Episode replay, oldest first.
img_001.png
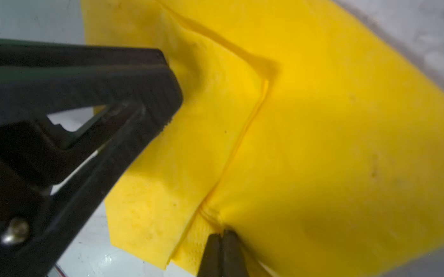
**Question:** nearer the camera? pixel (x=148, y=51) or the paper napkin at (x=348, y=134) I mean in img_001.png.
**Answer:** paper napkin at (x=348, y=134)

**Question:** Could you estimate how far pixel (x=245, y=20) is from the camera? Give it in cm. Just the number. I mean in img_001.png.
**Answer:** 7.6

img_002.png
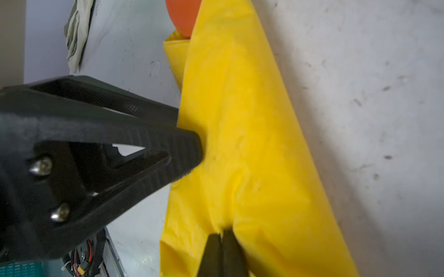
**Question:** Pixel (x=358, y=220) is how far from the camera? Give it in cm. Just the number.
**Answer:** 7.2

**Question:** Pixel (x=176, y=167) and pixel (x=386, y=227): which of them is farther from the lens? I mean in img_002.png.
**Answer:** pixel (x=176, y=167)

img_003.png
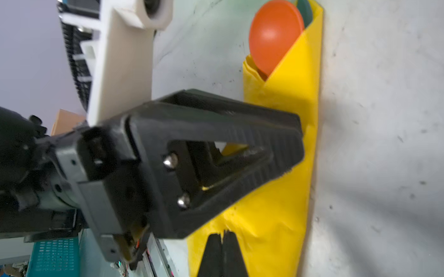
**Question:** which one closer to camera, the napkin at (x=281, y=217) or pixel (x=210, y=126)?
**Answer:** pixel (x=210, y=126)

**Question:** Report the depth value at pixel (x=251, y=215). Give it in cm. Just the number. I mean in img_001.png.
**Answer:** 8.8

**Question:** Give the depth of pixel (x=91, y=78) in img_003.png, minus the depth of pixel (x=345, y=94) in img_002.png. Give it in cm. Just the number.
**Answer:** 5.7

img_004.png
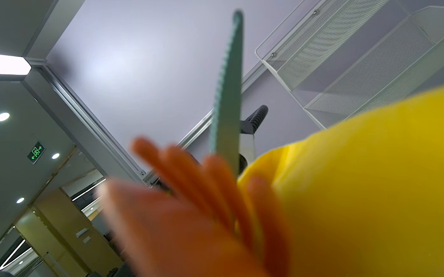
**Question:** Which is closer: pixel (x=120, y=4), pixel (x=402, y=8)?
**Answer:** pixel (x=402, y=8)

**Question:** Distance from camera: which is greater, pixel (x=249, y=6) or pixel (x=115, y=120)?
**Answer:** pixel (x=115, y=120)

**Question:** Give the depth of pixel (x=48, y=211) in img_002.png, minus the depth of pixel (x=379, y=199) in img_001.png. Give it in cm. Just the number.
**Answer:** 2.1

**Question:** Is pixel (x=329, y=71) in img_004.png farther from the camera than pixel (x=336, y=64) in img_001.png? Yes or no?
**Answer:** yes

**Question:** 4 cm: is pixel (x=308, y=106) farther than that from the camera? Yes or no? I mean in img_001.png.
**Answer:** yes

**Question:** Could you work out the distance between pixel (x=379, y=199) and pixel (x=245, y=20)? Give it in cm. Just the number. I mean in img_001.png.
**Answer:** 7.0

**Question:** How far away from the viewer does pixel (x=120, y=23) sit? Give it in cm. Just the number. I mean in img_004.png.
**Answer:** 64.8

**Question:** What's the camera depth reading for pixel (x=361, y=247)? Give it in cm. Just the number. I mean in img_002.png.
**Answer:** 7.2

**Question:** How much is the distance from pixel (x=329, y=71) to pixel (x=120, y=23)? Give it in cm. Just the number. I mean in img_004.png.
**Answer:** 63.9

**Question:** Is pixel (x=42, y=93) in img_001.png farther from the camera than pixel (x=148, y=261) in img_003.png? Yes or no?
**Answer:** no

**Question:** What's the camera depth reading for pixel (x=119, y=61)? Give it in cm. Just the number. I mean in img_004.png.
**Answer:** 67.8

